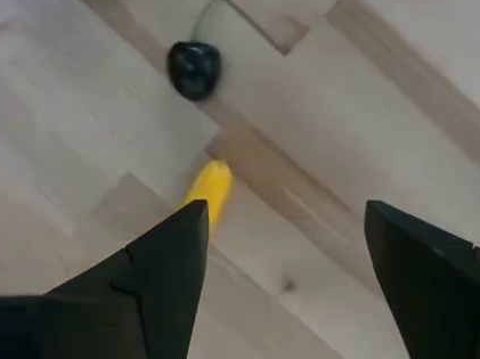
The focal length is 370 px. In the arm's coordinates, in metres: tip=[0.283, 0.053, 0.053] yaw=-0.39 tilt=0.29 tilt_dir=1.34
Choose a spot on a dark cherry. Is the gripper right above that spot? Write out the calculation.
Dark cherry: pixel (193, 56)
Spot straight below the gripper: (290, 182)
Offset right in the image ≈ -0.041 m
Offset up in the image ≈ 0.055 m
Image right, in the arm's axes = (cos(yaw), sin(yaw)) = (cos(-0.39), sin(-0.39)) = (0.925, -0.380)
Image up, in the arm's axes = (-sin(yaw), cos(yaw)) = (0.380, 0.925)
Move = offset right × image right + offset up × image up = -0.041 × (0.925, -0.380) + 0.055 × (0.380, 0.925) = (-0.017, 0.066) m
Target = tip + move = (0.283, 0.053) + (-0.017, 0.066) = (0.266, 0.119) m
Length of the move = √((-0.017)² + 0.066²) = 0.068 m
Lined up (within 0.02 m)? 0.068 ≥ 0.02, so no
